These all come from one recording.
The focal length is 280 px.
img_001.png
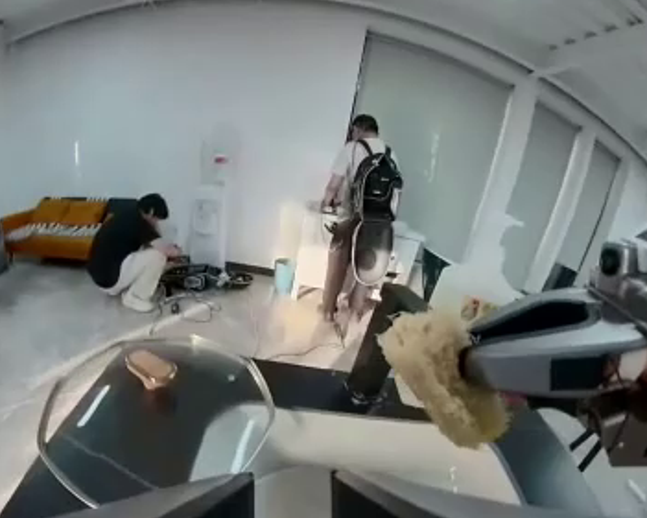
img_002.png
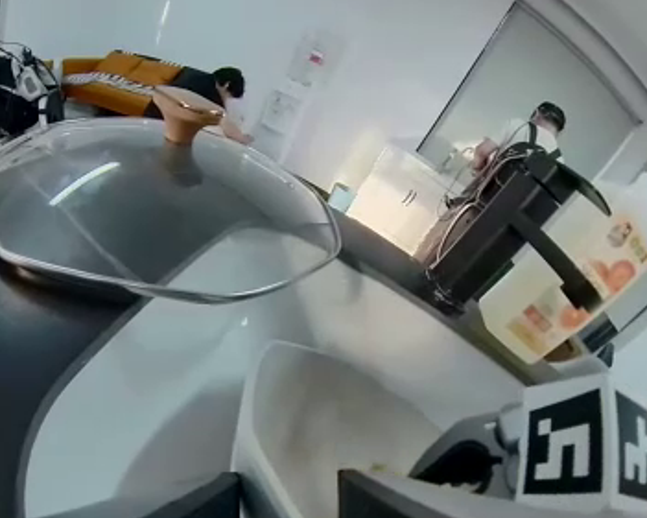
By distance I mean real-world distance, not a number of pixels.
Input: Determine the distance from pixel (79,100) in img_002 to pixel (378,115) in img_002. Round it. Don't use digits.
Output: Two hundred sixty-seven centimetres
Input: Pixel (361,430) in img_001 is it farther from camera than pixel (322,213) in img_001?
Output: No
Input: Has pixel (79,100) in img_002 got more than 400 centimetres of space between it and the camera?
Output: No
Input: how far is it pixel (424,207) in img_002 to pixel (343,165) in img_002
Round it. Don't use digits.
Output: Seventy-nine centimetres
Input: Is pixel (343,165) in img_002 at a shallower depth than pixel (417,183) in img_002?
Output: No
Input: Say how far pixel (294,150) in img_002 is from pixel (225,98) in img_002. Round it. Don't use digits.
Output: Eighty-four centimetres
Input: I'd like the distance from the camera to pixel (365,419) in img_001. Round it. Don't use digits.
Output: Thirty-five centimetres
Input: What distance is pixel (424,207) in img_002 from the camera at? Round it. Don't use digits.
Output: Two hundred nine centimetres
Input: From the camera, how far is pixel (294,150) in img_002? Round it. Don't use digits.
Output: Two hundred forty-five centimetres
